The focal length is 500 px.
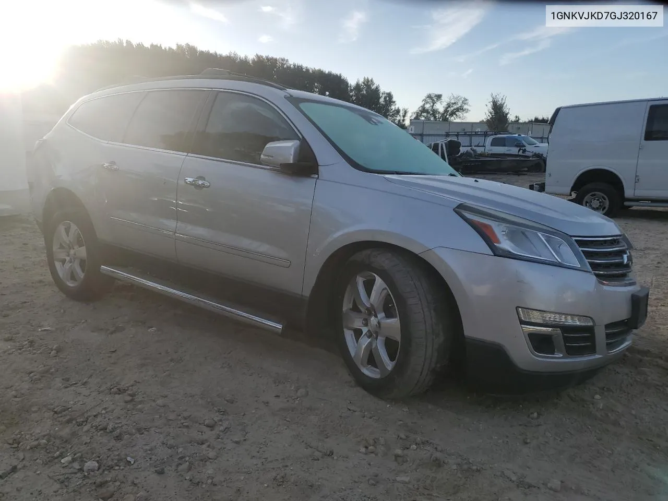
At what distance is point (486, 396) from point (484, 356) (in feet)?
1.73

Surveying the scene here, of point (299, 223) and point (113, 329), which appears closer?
point (299, 223)

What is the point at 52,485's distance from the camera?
6.81 ft

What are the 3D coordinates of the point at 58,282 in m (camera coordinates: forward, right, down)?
(4.47, -2.44, 0.28)

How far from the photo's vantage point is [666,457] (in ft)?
7.64

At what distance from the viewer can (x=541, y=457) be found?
2.34m

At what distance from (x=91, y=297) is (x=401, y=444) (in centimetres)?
310

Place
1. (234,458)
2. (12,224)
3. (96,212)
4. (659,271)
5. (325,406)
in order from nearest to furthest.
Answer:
(234,458) < (325,406) < (96,212) < (659,271) < (12,224)

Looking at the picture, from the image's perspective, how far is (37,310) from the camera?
4180 mm

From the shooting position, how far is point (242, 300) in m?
3.31

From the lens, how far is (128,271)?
397cm

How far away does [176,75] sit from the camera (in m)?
4.18

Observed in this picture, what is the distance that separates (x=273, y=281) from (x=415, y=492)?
1.49 metres

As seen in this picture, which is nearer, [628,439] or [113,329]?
[628,439]

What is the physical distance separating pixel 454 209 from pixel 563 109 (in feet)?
29.3

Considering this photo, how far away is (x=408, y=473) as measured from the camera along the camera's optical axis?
2.21 meters

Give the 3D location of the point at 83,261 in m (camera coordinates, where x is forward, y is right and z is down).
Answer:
(4.31, -2.14, 0.09)

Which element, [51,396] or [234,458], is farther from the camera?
[51,396]

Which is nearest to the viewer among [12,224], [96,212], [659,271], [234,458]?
[234,458]

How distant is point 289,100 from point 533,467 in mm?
2528

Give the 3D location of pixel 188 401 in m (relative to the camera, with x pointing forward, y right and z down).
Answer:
(2.79, -0.80, 0.83)

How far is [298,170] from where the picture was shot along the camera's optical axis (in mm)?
2988

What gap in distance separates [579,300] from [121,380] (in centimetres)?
257
